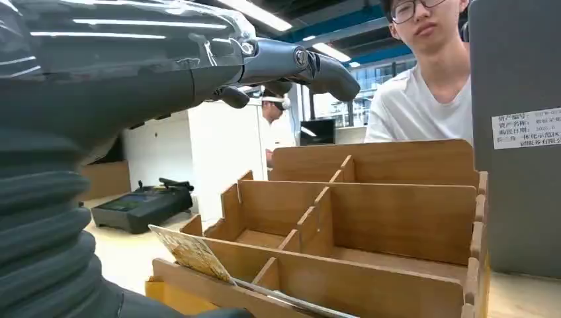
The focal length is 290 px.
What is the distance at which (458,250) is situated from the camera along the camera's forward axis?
0.613 ft

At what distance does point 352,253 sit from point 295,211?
2.38 inches

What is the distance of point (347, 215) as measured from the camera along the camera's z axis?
221 mm

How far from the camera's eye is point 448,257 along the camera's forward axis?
191 millimetres

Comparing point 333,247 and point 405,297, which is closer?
point 405,297

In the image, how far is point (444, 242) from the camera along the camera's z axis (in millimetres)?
191

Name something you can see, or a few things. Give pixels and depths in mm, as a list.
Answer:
- card [190, 253]: 161 mm

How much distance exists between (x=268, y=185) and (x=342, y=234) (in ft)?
0.263

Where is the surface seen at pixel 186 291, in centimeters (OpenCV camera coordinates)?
(-5.8, 8.2, 17.9)

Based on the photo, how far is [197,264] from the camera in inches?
6.66

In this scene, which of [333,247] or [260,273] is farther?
[333,247]

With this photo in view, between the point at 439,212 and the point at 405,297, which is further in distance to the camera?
the point at 439,212

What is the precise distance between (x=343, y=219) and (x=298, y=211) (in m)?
0.045

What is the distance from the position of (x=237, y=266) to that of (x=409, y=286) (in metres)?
0.105

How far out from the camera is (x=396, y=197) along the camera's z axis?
0.201 m

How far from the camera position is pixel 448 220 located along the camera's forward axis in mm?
187

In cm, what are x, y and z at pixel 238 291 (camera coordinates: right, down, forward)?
(-2.1, 6.8, 14.8)

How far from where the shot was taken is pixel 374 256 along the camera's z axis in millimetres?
210
